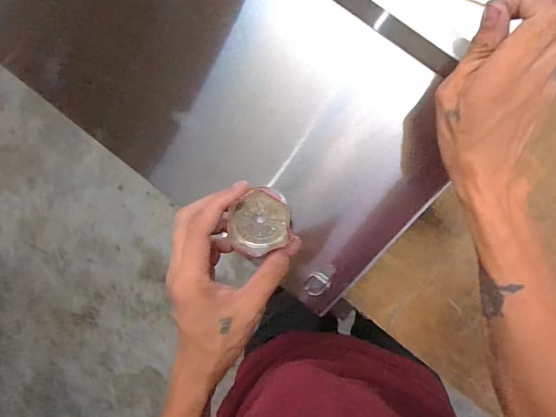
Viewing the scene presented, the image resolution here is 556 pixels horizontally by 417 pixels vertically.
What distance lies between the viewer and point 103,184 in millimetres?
1602

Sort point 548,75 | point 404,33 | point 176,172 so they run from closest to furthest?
point 548,75, point 404,33, point 176,172

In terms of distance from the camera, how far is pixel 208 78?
67.9cm

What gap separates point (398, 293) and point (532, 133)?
0.391m

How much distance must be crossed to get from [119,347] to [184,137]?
1.521 m

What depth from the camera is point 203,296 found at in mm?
295

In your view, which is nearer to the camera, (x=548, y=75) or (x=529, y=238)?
(x=548, y=75)

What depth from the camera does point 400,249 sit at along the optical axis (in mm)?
625

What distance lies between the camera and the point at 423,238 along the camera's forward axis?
61.2 centimetres

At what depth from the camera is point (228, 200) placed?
29.8cm

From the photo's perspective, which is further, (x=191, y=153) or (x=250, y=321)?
(x=191, y=153)

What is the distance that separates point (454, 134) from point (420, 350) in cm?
45.0

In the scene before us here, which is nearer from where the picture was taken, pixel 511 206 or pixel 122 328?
pixel 511 206

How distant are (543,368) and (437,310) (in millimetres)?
323

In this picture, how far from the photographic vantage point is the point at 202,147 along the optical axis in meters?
0.712

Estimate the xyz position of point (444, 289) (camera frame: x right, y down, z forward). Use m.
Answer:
(0.269, 0.130, 0.613)

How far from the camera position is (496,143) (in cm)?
29.2

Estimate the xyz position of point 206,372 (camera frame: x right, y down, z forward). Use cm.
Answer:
(-5.8, 13.3, 31.1)

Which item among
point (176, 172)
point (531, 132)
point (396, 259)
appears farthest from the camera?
point (176, 172)

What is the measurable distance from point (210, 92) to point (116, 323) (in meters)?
1.498

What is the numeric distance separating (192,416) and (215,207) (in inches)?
6.99

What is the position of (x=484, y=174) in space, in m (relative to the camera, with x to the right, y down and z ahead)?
(0.165, -0.027, 0.303)

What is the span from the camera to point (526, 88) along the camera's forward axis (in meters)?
0.267
